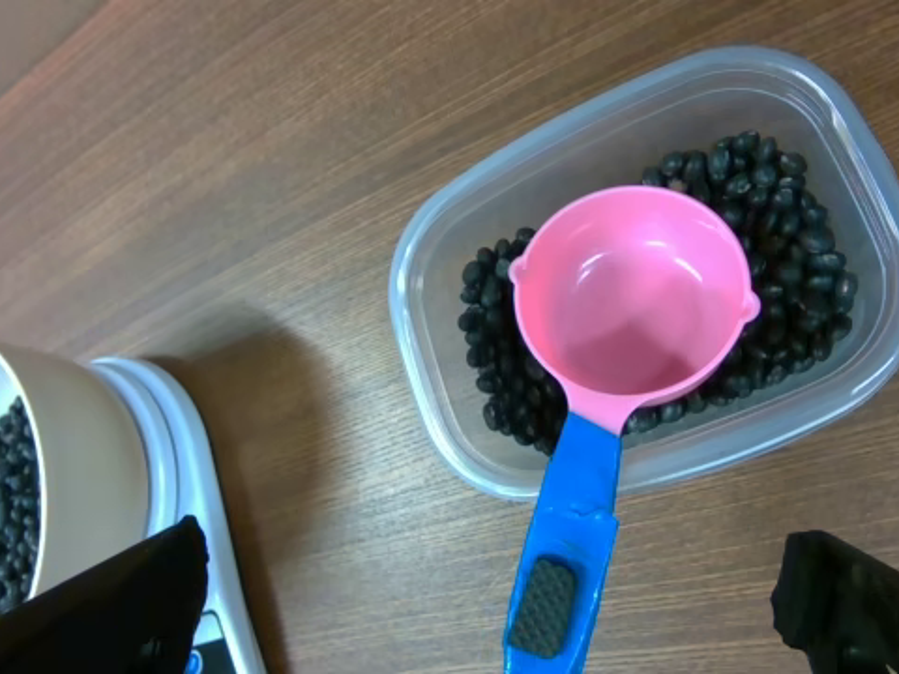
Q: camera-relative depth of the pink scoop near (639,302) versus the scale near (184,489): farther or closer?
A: closer
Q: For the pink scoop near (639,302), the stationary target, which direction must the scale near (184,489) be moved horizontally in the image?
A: right
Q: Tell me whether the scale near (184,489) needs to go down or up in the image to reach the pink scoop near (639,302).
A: up
